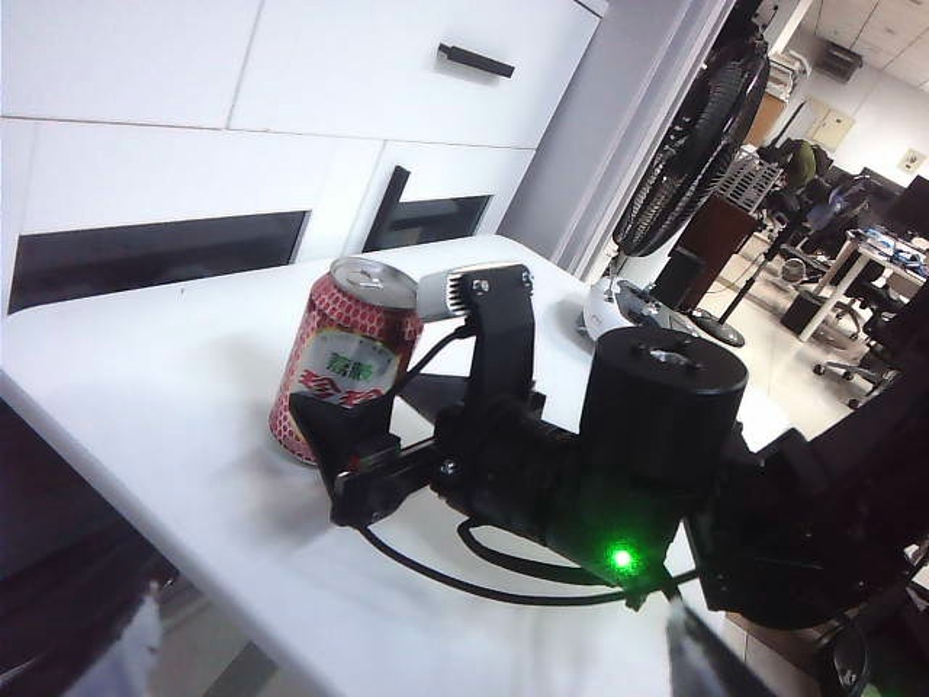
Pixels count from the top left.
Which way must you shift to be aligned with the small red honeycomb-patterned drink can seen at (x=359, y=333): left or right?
Left
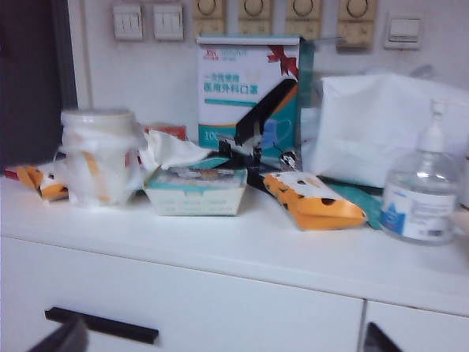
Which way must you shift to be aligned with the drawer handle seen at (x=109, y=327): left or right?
Left
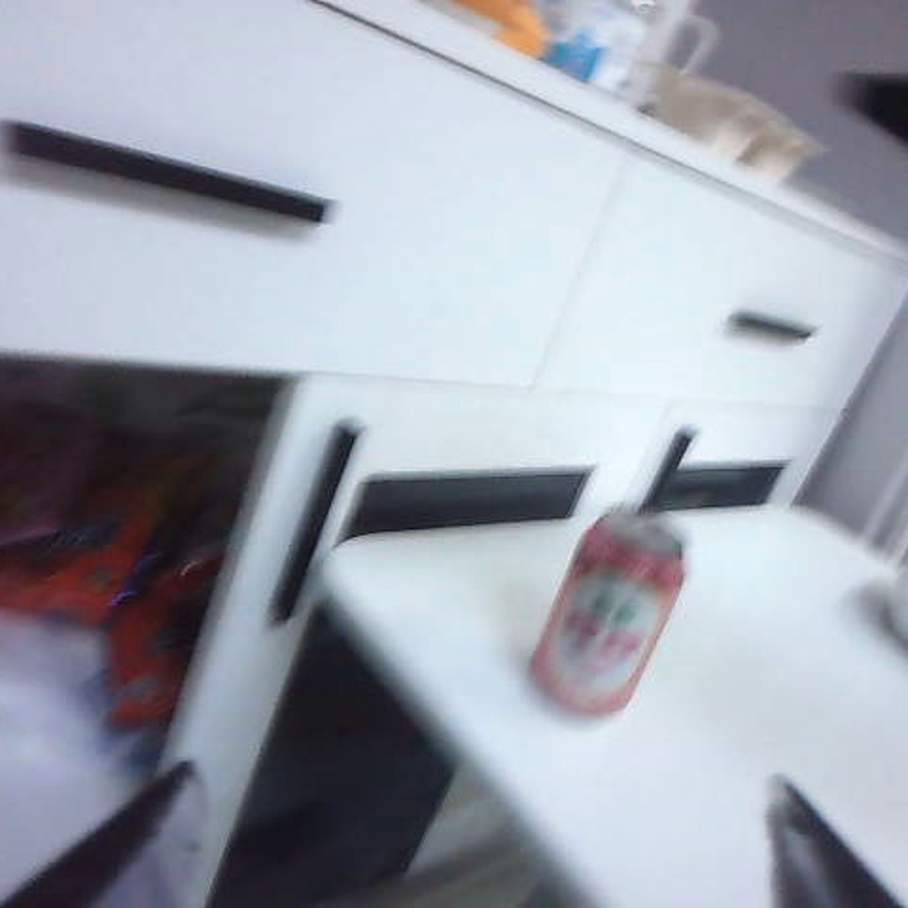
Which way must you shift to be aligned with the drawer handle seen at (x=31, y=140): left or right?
Left
